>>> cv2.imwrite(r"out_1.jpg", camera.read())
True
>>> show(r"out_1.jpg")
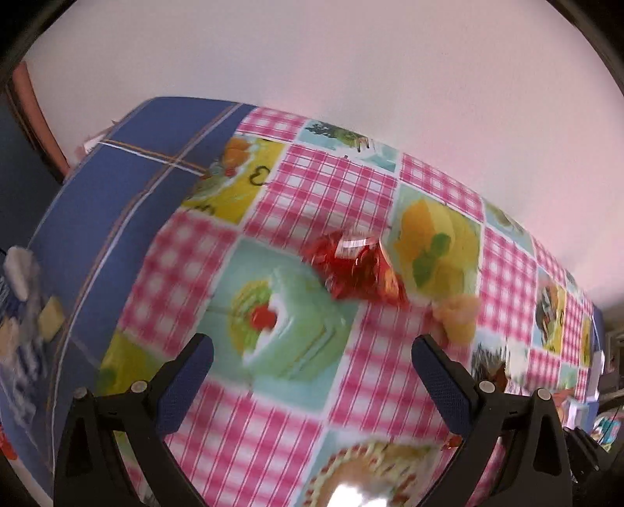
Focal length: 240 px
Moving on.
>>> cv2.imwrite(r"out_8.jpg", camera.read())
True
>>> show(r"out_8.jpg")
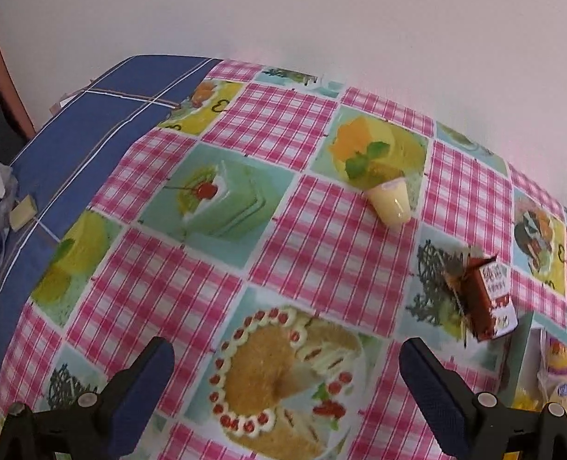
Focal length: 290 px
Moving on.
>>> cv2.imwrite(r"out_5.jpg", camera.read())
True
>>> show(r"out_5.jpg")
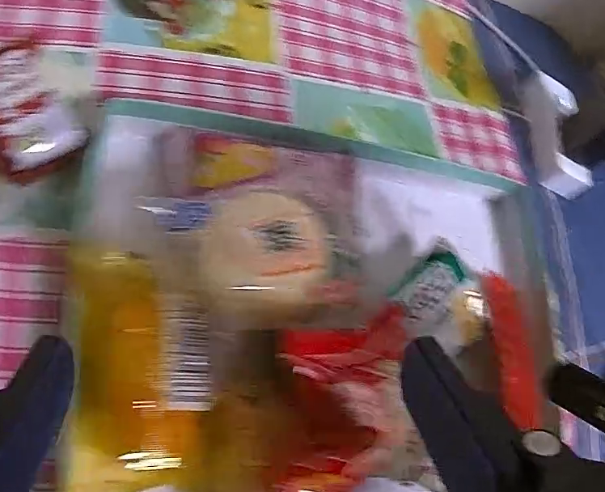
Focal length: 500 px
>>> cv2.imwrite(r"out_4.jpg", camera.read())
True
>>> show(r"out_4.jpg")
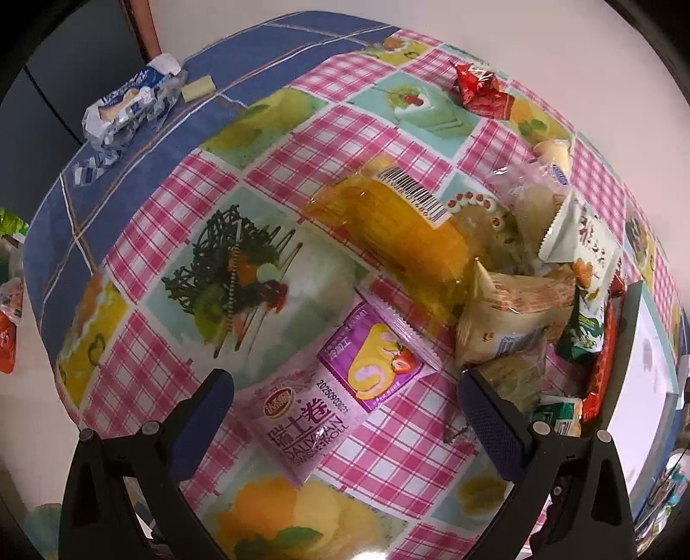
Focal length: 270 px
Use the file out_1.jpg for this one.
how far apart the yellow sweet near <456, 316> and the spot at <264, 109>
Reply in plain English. A straight line from the yellow sweet near <456, 316> to the spot at <264, 109> would be 333 millimeters long.
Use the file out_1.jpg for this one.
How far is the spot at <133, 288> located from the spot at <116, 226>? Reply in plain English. The estimated distance from the spot at <116, 226> to the spot at <133, 288> is 80 millimeters.
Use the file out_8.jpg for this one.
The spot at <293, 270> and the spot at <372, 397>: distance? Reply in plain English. As the crow flies, the spot at <293, 270> to the spot at <372, 397> is 117 millimeters.
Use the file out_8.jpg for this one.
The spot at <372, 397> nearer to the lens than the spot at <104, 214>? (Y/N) Y
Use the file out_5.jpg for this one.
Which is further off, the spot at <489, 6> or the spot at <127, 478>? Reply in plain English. When the spot at <489, 6> and the spot at <127, 478> are compared by camera distance, the farther is the spot at <489, 6>.
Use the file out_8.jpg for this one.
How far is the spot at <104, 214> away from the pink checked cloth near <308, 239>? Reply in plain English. Straight-line distance, the spot at <104, 214> to the pink checked cloth near <308, 239>: 203 millimeters.
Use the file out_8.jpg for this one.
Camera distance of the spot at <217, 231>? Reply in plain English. The depth at the spot at <217, 231> is 241 millimeters.
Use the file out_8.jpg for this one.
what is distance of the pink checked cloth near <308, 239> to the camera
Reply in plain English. Seen from the camera, the pink checked cloth near <308, 239> lies at a depth of 240 millimeters.
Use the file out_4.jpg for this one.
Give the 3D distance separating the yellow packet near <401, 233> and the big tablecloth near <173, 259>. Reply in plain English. Measured point to point, the yellow packet near <401, 233> and the big tablecloth near <173, 259> are 154 millimeters apart.
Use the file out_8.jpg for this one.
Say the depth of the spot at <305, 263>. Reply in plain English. In camera coordinates, the spot at <305, 263> has a depth of 229 millimeters.
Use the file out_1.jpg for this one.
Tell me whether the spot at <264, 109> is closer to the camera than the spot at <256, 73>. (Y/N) N
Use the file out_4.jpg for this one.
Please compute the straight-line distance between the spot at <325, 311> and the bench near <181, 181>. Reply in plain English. The 3D distance between the spot at <325, 311> and the bench near <181, 181> comes to 162 millimeters.
